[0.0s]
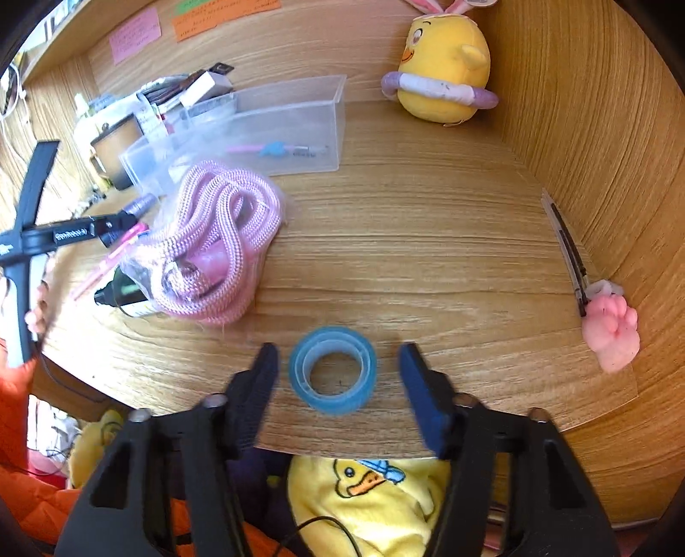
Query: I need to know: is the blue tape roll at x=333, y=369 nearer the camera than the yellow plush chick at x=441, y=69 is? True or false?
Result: True
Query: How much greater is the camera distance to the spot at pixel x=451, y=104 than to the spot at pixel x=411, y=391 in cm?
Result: 14.8 cm
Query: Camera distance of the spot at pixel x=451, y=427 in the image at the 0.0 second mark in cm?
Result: 6.5 cm
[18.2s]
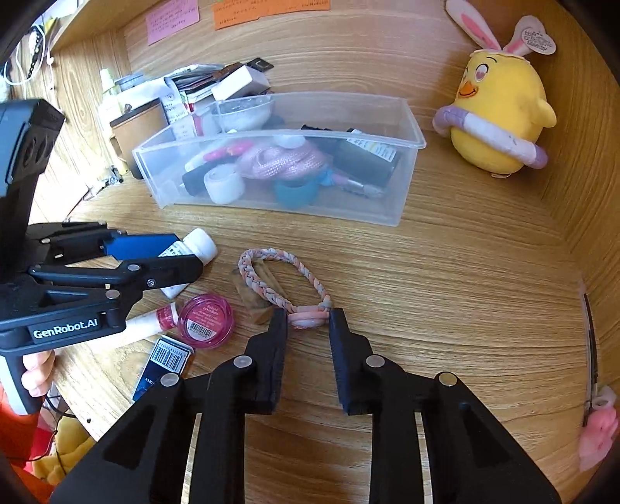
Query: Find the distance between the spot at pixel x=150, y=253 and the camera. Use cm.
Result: 15.0 cm
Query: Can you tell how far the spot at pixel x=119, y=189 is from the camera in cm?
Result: 30.6 cm
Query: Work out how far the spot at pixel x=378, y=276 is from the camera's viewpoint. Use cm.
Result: 15.2 cm
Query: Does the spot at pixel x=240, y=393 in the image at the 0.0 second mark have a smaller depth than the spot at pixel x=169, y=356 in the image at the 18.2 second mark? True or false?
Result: True
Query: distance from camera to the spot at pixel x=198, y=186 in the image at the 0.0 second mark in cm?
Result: 14.5 cm
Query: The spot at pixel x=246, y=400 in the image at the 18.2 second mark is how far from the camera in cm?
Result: 6.1 cm
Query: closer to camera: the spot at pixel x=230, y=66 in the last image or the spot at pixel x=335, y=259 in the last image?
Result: The spot at pixel x=335, y=259 in the last image
